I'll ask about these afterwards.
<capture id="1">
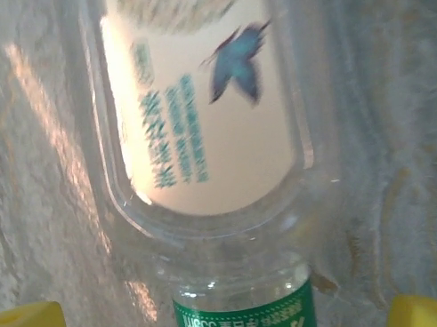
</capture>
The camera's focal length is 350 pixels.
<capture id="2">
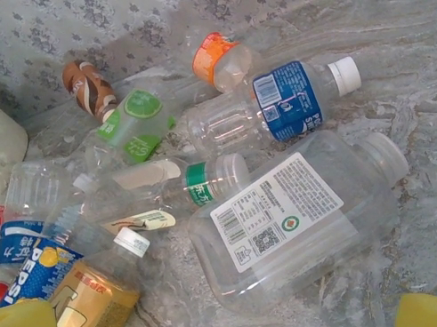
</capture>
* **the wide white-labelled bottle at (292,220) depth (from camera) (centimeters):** 23.7
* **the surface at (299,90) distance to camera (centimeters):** 29.8
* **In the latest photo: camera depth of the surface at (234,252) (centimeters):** 24.2
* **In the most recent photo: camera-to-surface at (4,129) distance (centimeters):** 57.8
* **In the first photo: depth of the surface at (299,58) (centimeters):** 11.9
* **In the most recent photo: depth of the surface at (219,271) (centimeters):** 23.8
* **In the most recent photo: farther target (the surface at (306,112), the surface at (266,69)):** surface at (266,69)
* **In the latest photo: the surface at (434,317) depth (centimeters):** 7.5
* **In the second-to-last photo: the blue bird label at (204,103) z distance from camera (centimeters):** 6.5
